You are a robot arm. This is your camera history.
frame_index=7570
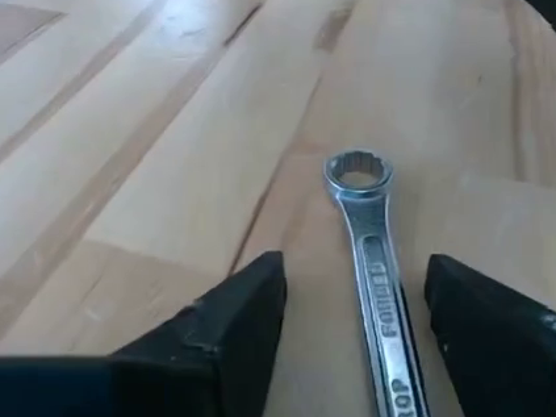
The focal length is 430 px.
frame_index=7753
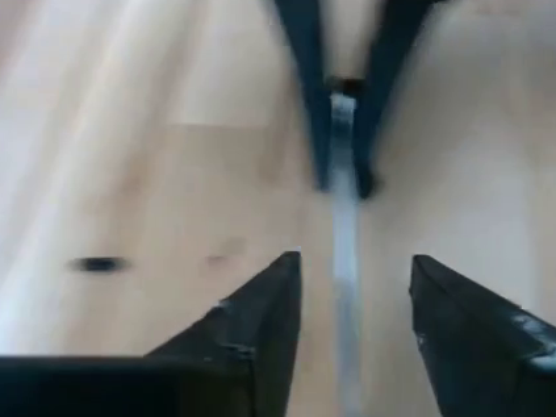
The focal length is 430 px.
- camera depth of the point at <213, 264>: 14.4 cm.
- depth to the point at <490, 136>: 14.0 cm.
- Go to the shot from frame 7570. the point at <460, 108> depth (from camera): 13.4 cm.
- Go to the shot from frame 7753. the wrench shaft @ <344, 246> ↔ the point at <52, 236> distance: 10.6 cm.
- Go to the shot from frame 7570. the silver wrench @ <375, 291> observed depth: 9.6 cm.
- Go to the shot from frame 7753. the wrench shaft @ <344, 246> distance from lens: 13.7 cm.
